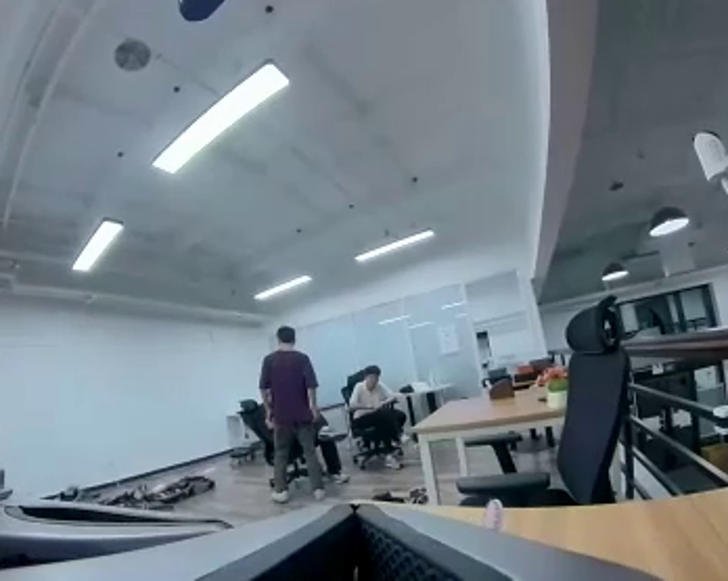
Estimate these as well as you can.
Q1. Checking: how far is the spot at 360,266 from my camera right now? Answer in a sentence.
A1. The depth of the spot at 360,266 is 565.2 centimeters.

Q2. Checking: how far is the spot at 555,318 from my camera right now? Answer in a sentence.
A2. The depth of the spot at 555,318 is 506.7 centimeters.

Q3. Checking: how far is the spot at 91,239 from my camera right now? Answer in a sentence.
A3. The depth of the spot at 91,239 is 249.9 centimeters.

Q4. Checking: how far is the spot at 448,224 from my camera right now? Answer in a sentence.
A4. The depth of the spot at 448,224 is 512.4 centimeters.

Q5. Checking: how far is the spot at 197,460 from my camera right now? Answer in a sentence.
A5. The depth of the spot at 197,460 is 425.9 centimeters.

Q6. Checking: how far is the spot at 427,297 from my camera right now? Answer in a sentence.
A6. The depth of the spot at 427,297 is 505.9 centimeters.

